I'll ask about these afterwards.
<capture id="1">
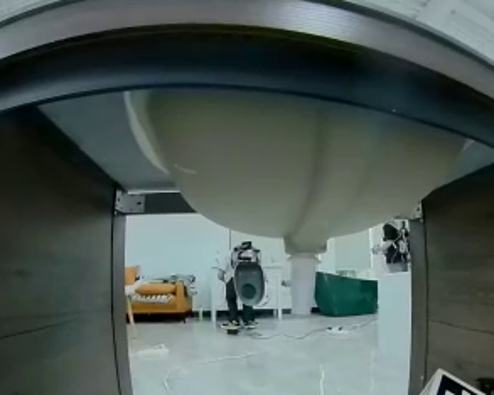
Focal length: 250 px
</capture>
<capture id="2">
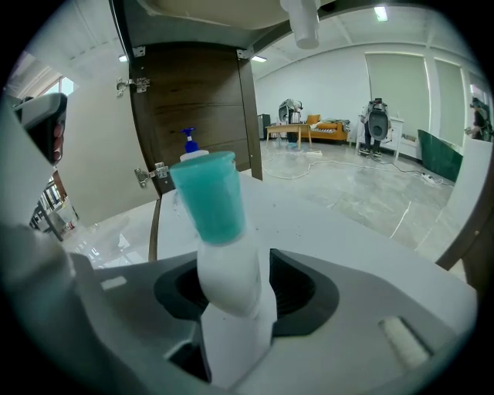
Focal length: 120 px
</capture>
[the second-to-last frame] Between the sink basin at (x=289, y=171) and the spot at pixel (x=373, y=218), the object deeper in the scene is the spot at pixel (x=373, y=218).
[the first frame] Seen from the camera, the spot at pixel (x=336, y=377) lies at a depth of 106.0 cm.
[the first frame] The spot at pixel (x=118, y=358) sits 43.6 cm from the camera.
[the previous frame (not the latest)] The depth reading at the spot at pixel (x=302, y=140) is 26.1 cm.
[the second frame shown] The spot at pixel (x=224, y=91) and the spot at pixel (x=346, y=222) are 53.2 cm apart.
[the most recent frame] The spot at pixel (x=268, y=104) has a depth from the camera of 408.7 cm.
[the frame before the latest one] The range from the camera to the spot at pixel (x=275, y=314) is 349.6 cm.
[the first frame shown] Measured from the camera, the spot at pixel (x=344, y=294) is 321.5 cm away.
